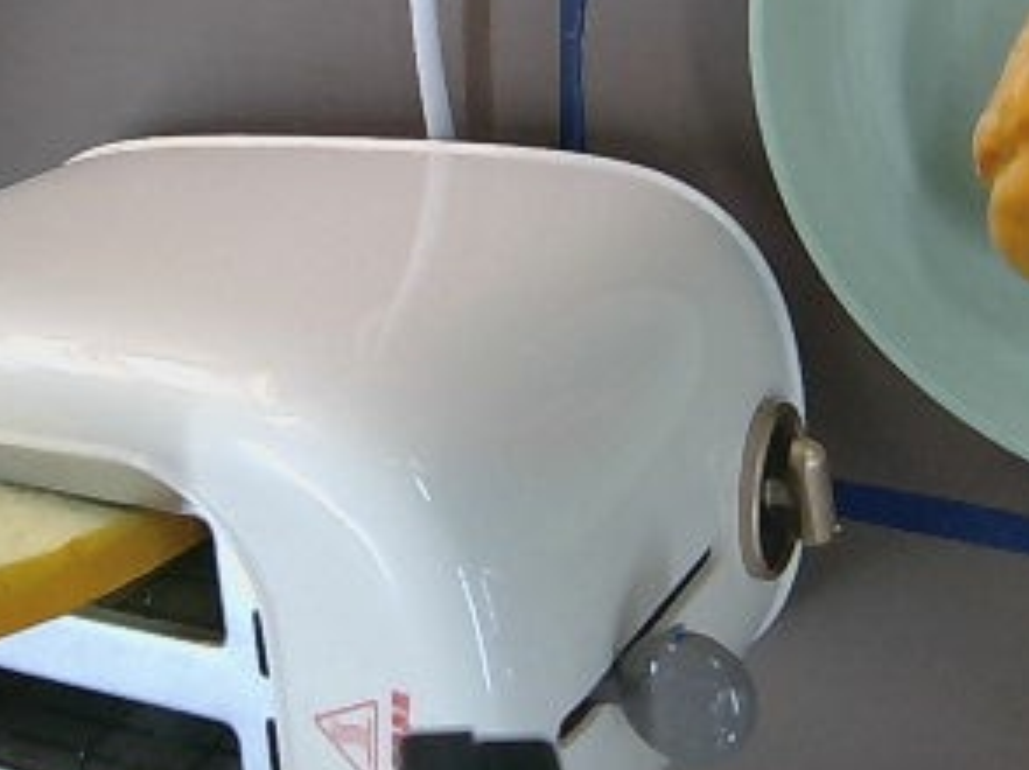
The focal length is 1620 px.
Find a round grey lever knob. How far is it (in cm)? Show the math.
Position in the image: (680, 687)
Endpoints: (635, 642), (741, 748)
Span in pixels = √((741 - 635)² + (748 - 642)²) = 150 px
Real span ≈ 2.5 cm
Distance = focal length × real span / span in pixels = 1620 × 2.5 / 150 = 27.0 cm
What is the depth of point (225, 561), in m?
0.29
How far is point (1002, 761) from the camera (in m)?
0.39
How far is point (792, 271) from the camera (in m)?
0.38
